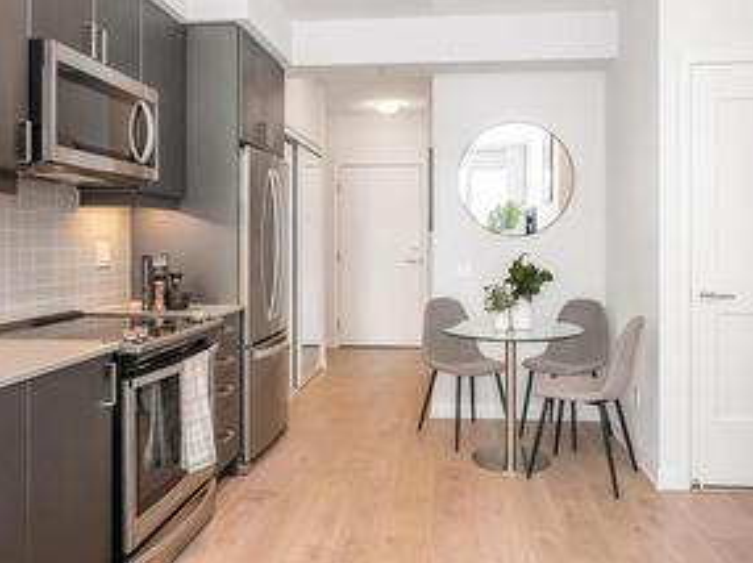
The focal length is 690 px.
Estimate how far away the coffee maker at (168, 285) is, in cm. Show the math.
Endpoints: (165, 253), (165, 310)
Real span ≈ 26.6 cm
Span in pixels = 310 - 253 = 57 px
Distance from the camera = focal length * real span / span in pixels = 690 * 26.6 / 57 = 322.0 cm
